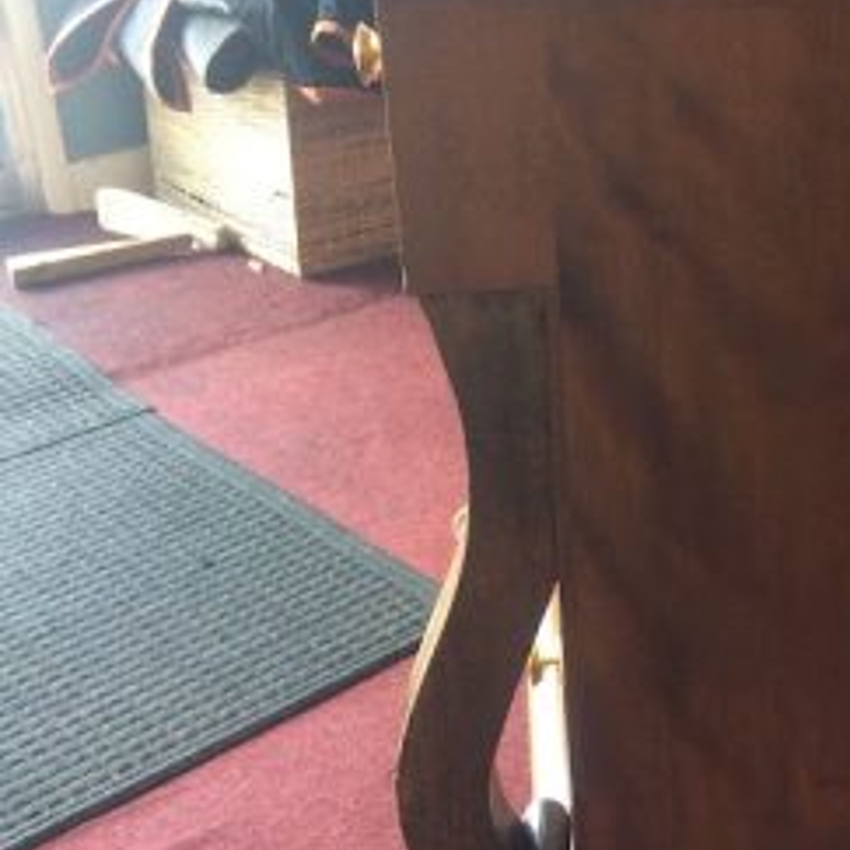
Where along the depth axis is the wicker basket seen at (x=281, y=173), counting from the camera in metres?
3.54 meters
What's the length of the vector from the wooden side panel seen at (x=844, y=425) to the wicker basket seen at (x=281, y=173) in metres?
1.99 meters
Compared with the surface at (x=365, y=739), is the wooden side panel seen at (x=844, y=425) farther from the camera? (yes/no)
No
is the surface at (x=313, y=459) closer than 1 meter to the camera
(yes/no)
No
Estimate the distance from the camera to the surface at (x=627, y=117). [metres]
1.59 meters
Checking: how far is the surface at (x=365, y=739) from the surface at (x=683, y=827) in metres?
0.60 meters
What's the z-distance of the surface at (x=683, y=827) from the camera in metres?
1.80 meters
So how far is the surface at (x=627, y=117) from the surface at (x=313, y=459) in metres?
1.42 meters
